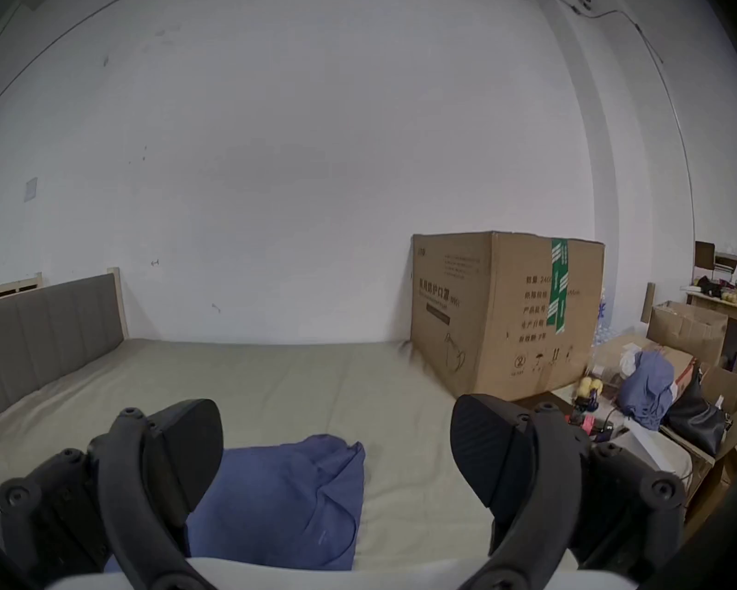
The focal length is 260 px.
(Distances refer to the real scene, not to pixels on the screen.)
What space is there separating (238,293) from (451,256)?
91.2cm

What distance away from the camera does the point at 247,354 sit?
101.7 cm

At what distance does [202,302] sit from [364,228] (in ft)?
2.747

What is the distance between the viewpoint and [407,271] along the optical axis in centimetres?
121.8

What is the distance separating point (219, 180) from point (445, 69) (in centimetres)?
130.7

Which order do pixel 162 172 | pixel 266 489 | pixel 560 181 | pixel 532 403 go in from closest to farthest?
pixel 266 489 < pixel 532 403 < pixel 162 172 < pixel 560 181

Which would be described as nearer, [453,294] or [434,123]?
[453,294]

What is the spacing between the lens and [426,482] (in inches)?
17.54

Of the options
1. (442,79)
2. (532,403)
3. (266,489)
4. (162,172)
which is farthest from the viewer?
(442,79)

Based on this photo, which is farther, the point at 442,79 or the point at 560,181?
the point at 560,181

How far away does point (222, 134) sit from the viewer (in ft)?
3.062

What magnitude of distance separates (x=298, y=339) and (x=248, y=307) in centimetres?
27.7

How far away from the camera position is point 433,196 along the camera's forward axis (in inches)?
45.80

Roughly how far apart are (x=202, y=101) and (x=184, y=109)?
0.103 m

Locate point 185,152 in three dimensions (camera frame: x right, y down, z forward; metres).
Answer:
(-0.857, -0.673, 0.912)

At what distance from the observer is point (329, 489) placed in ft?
1.326

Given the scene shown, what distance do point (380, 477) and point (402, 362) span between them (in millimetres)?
570

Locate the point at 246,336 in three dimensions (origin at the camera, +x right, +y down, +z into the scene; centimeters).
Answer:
(-57.1, 20.1, 114.0)

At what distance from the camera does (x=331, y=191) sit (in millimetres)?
1083

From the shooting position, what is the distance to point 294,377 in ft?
2.835

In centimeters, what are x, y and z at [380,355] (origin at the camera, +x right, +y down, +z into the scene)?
(5.3, 25.2, 107.8)

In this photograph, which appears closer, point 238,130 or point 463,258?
point 463,258

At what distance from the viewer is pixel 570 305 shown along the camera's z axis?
679mm
